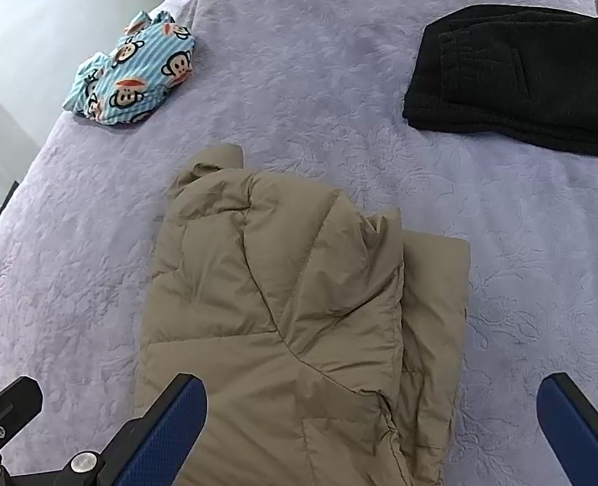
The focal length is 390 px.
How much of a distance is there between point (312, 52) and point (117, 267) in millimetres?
511

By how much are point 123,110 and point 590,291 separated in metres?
0.83

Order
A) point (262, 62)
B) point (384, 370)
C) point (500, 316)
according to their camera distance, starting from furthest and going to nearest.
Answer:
1. point (262, 62)
2. point (500, 316)
3. point (384, 370)

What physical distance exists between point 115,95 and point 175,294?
21.97 inches

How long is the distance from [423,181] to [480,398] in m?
0.27

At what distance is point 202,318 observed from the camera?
0.31 metres

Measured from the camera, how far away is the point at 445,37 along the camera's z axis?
1.674ft

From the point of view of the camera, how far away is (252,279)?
307 millimetres

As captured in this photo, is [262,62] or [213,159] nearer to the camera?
[213,159]

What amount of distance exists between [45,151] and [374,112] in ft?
2.48

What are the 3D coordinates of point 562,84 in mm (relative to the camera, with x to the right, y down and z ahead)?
(365, -238, 441)

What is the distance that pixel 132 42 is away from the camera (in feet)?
2.27

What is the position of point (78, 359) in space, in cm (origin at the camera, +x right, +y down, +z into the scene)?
(-29.6, 14.3, 44.4)

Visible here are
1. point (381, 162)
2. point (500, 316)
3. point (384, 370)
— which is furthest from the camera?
point (381, 162)

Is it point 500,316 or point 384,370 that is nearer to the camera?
point 384,370

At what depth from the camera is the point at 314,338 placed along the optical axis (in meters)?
0.27

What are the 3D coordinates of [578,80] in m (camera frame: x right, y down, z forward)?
(0.392, -0.250, 0.433)

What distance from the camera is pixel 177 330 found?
1.031ft

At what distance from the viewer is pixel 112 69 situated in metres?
0.69

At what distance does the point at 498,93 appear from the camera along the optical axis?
46.9 cm

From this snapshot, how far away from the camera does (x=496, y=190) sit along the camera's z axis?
44.1cm

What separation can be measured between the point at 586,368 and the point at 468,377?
0.401 feet

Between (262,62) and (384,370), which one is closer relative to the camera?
(384,370)
